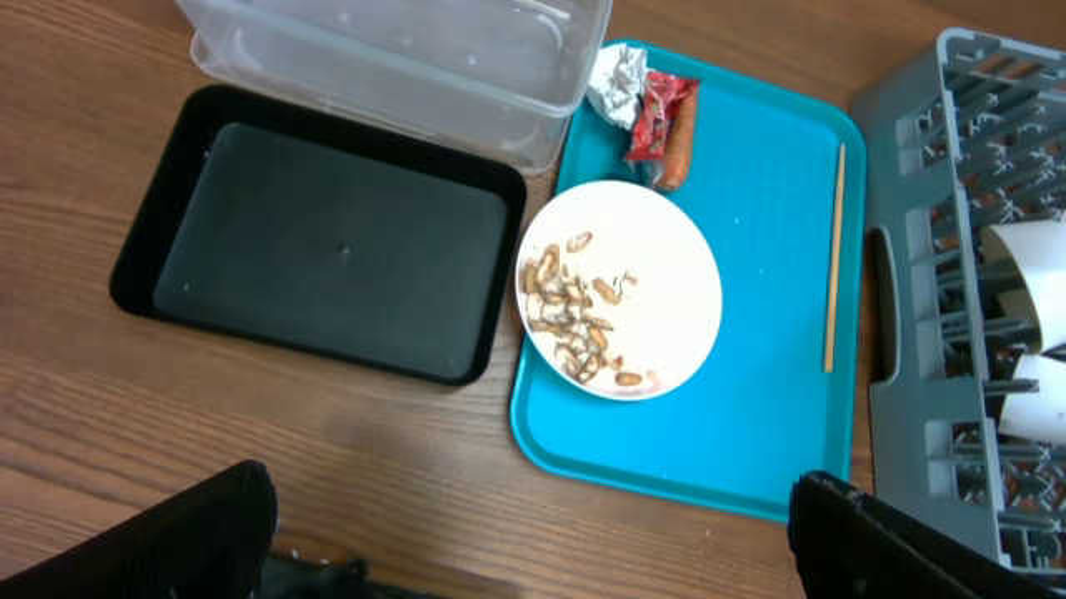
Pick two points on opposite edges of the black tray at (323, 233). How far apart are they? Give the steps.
True size: about 18.8 cm
Edge pixels: (293, 346), (346, 122)
Apparent size = sqrt((346 - 293)^2 + (346 - 122)^2) = 230 px
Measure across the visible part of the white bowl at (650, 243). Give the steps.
True size: about 18.5 cm
Edge pixels: (619, 182), (619, 400)
Apparent size = 400 - 182 = 218 px
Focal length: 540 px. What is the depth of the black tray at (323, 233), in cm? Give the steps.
Depth = focal length * true size / apparent size = 540 * 18.8 / 230 = 44.1 cm
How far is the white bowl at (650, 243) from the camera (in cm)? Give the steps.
Depth = focal length * true size / apparent size = 540 * 18.5 / 218 = 45.8 cm
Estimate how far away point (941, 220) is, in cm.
46.4
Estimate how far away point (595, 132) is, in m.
0.508
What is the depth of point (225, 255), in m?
0.423
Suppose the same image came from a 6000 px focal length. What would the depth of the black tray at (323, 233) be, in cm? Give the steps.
Depth = focal length * true size / apparent size = 6000 * 18.8 / 230 = 490.4 cm
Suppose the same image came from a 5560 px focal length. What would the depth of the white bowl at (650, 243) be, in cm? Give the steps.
Depth = focal length * true size / apparent size = 5560 * 18.5 / 218 = 471.8 cm
